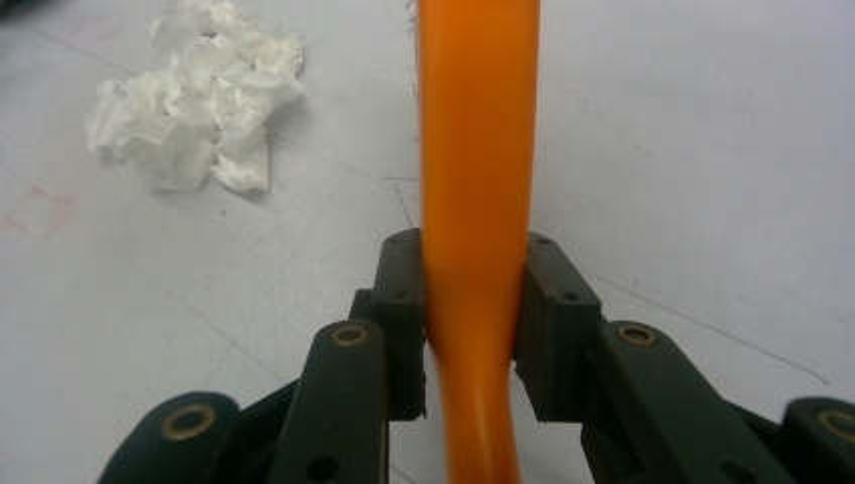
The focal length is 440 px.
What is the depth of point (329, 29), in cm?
24.5
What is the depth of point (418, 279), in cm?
8.5
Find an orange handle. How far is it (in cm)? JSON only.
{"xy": [476, 33], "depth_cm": 7.6}
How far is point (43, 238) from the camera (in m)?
0.24
